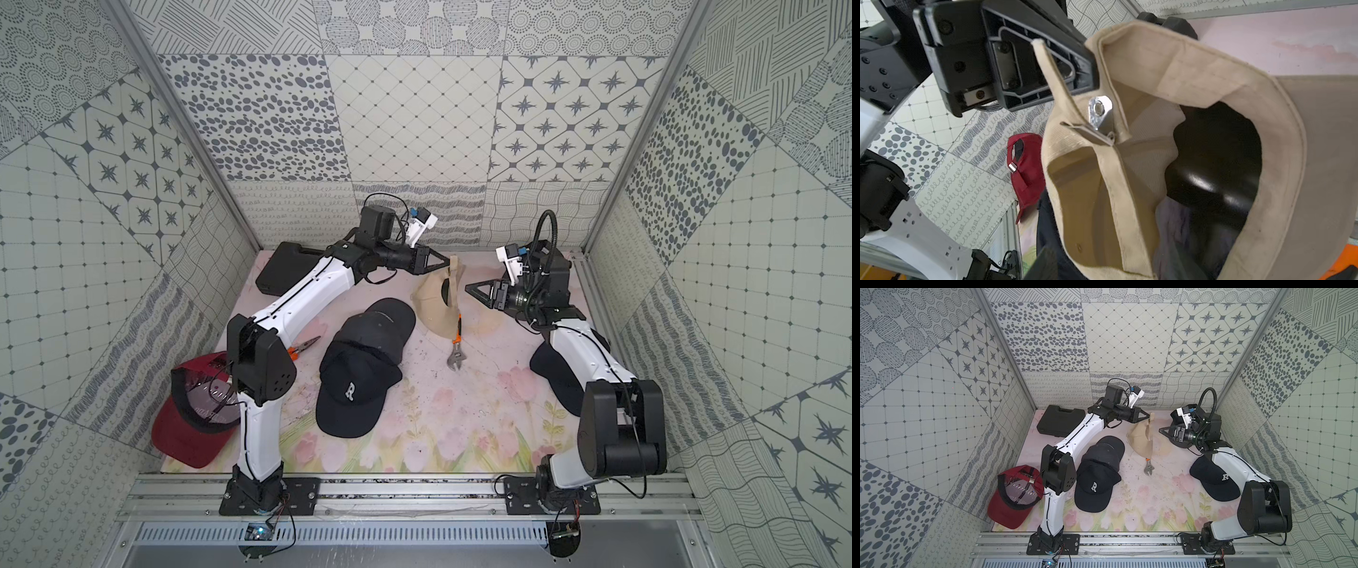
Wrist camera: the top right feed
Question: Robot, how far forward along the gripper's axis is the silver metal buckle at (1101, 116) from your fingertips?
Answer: I'd say 4.9 cm.

